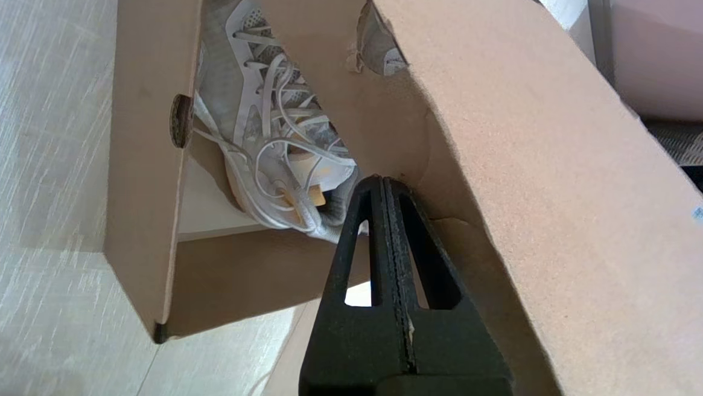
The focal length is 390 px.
[request] How far away does pixel (x=73, y=106) sit from the point where this was shot? Answer in cm. Leave out the unit.
[reply] 27.6
[request] Distance of pixel (x=25, y=140) from the lens? Answer in cm. Leave out the unit.
[reply] 26.4
[request] i need the depth for pixel (x=124, y=365)
Answer in cm. Leave out the unit.
[reply] 38.7
[request] For this image, determine the depth of pixel (x=15, y=333). Answer in cm. Leave out the unit.
[reply] 30.4
[request] Compare the depth of pixel (x=166, y=249) and pixel (x=247, y=239). Which is farther?
[reply] pixel (x=247, y=239)
[request] Give me the depth of pixel (x=46, y=353). Answer in cm. Leave out the unit.
[reply] 32.6
[request] Give me the direct distance from pixel (x=46, y=353) to pixel (x=25, y=140). Answer in cm. Leave out the unit.
[reply] 18.7
